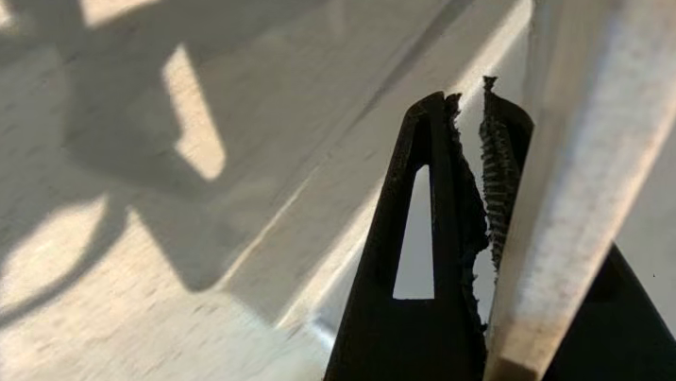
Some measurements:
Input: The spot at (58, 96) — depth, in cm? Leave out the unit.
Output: 22.6
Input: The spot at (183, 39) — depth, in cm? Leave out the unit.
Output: 25.0
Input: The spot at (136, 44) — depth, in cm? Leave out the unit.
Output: 23.8
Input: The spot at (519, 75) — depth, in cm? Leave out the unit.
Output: 33.8
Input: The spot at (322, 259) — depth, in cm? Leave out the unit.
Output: 31.9
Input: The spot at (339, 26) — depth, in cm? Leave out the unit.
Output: 31.1
